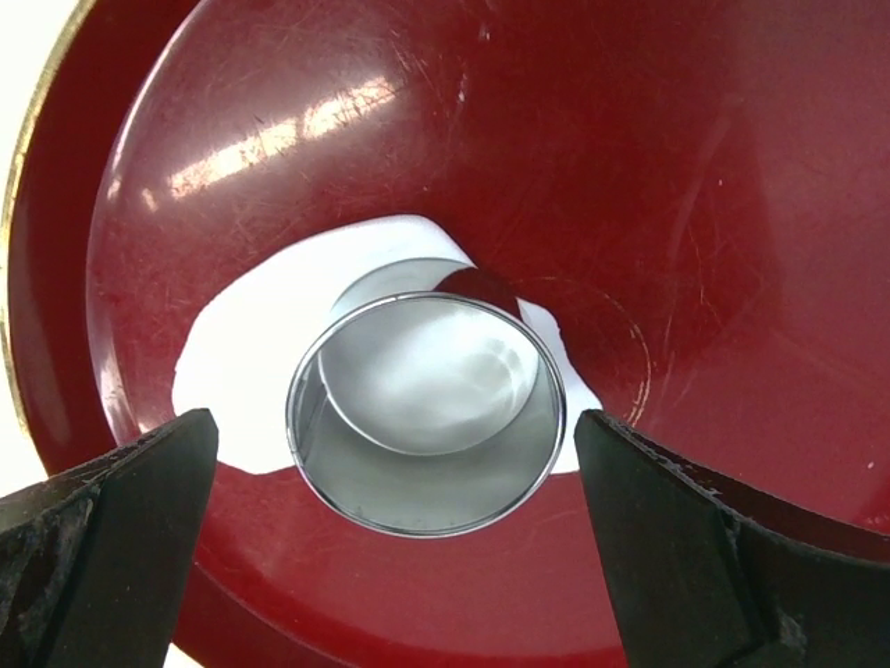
Test item: indicate whether the round red plate at pixel (712, 166) is located left or right of the gripper.
right

how far forward along the tool axis is the round red plate at pixel (712, 166) relative to the finger tips
(Unit: cm) Round it.
6

